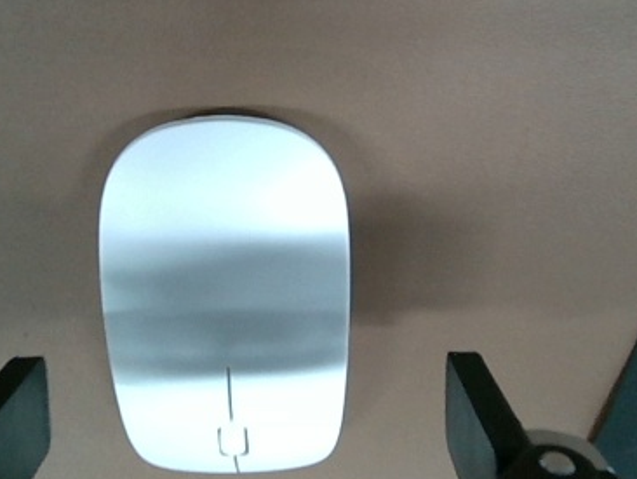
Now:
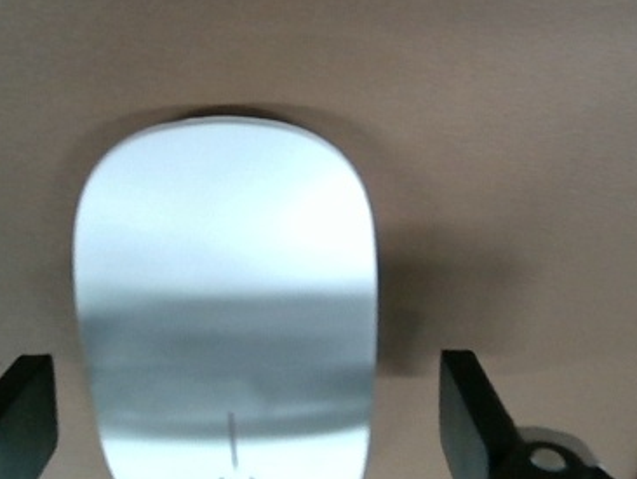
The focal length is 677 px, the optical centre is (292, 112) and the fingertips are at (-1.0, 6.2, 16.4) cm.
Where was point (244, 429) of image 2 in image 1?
[240, 380]
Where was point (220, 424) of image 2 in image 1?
[219, 374]
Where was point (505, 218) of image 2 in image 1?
[459, 202]
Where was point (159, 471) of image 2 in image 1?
[166, 422]
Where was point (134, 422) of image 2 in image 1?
[146, 371]
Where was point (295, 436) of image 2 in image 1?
[283, 380]
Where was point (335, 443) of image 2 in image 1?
[317, 391]
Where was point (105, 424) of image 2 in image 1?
[120, 377]
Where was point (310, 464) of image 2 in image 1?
[296, 413]
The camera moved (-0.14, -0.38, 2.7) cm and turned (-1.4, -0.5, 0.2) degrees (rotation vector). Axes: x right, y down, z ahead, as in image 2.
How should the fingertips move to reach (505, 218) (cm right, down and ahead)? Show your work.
Match in image 1: (459, 202)
Lens distortion: small
Corrected for the turn = (459, 202) rotated by (1.4, 0.5, -0.2) degrees = (465, 185)
Shift in x = 465 - 505 = -40 px
Pixels from centre = 465 - 292 = 173 px
Depth = (focal length * move right - pixels from centre * move ahead) / shift = (677 * (-0.14) - 173 * 2.7) / (-40) = (-94.78 - 467.1) / (-40) = -561.88 / (-40) = 14.0 cm
Right of the camera = (x - centre x) * depth / focal length = (505 - 292) * 14.0 / 677 = 4.4 cm
Down from the camera = (y - centre y) * depth / focal length = (218 - 112) * 14.0 / 677 = 2.2 cm
Offset = (right, down, depth) - fingertips = (4.4, 2.2, 14.0) - (-1.0, 6.2, 16.4) = (5.4, -4.0, -2.4) cm
Between the fingers? no
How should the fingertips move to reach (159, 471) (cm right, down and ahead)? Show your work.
Match in image 1: (166, 422)
Lens distortion: small
Corrected for the turn = (166, 422) rotated by (1.4, 0.5, -0.2) degrees = (174, 402)
Shift in y = 402 - 471 = -69 px
Pixels from centre = 402 - 112 = 290 px
Depth = (focal length * move down - pixels from centre * move ahead) / shift = (677 * (-0.38) - 290 * 2.7) / (-69) = (-257.26 - 783) / (-69) = -1040.26 / (-69) = 15.1 cm
Right of the camera = (x - centre x) * depth / focal length = (159 - 292) * 15.1 / 677 = -3.0 cm
Down from the camera = (y - centre y) * depth / focal length = (471 - 112) * 15.1 / 677 = 8.0 cm
Offset = (right, down, depth) - fingertips = (-3.0, 8.0, 15.1) - (-1.0, 6.2, 16.4) = (-2.0, 1.8, -1.3) cm
Between the fingers? maybe
